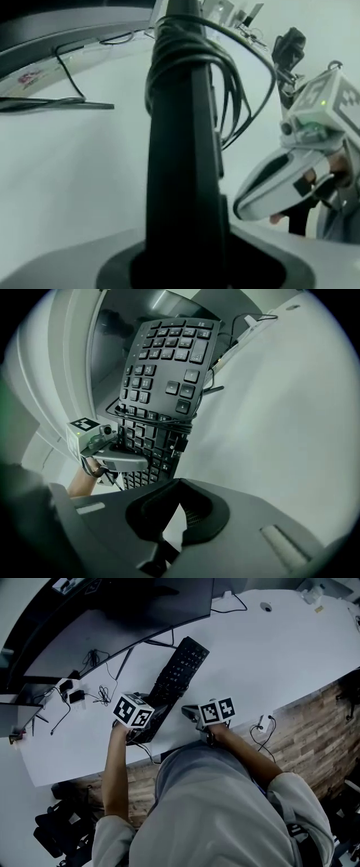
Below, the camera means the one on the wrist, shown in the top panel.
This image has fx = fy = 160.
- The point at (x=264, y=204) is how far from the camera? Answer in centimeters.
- That's 13.3 cm.
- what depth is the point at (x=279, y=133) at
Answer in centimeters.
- Estimated at 42.6 cm.
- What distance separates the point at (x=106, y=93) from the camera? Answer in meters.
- About 0.290 m from the camera.
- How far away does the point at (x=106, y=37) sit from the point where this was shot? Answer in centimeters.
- It's 38.3 cm away.
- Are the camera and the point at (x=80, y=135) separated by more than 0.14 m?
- yes
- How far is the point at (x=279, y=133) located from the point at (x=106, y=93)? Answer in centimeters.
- Roughly 46.1 cm.
